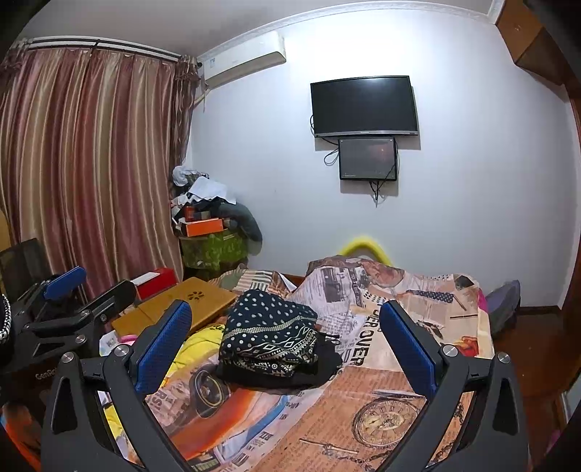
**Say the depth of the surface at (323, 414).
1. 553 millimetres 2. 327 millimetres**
2

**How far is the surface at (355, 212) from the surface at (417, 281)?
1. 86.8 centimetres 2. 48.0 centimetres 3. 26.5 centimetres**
1

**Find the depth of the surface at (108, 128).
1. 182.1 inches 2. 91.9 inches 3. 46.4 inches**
3

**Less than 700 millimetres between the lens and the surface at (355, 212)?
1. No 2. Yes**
1

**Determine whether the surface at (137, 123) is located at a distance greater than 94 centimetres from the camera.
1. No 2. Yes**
2

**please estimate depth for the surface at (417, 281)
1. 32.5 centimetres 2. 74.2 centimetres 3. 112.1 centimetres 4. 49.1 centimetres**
2

